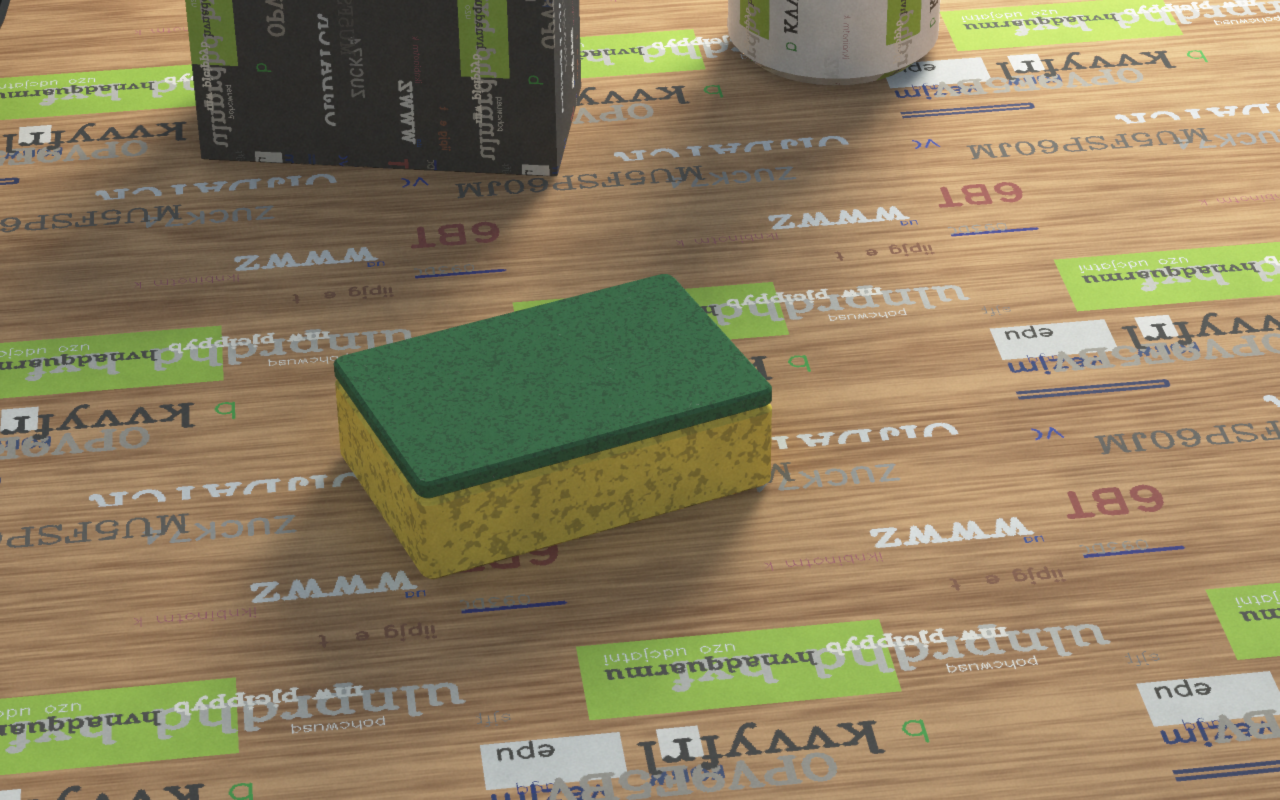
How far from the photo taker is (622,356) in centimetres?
94.0

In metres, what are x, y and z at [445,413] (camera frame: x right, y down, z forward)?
(-0.057, 0.004, 0.916)

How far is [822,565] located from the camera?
91.3 cm

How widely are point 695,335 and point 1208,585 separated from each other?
170mm

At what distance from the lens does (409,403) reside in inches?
36.23

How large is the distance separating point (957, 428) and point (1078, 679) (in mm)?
124

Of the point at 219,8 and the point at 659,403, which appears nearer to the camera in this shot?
the point at 659,403

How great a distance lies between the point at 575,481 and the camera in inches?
35.83

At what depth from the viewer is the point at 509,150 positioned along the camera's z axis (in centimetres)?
109.4

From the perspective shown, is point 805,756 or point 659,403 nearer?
point 805,756

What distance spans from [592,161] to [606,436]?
0.222m

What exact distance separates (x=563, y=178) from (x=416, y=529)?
231 mm

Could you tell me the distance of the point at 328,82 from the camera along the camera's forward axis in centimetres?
108.7

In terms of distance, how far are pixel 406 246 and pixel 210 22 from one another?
10.5 cm

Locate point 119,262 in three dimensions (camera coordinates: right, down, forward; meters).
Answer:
(-0.175, -0.046, 1.055)

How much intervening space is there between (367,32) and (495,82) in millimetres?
47

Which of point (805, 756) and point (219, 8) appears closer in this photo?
point (805, 756)

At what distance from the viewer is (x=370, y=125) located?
1095mm

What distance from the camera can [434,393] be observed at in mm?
924

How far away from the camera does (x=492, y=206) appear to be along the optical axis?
1083 millimetres

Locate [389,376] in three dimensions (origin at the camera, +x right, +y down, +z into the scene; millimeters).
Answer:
(-74, -7, 932)

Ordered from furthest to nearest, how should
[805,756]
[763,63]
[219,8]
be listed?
1. [763,63]
2. [219,8]
3. [805,756]

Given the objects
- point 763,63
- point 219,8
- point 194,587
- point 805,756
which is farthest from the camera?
point 763,63
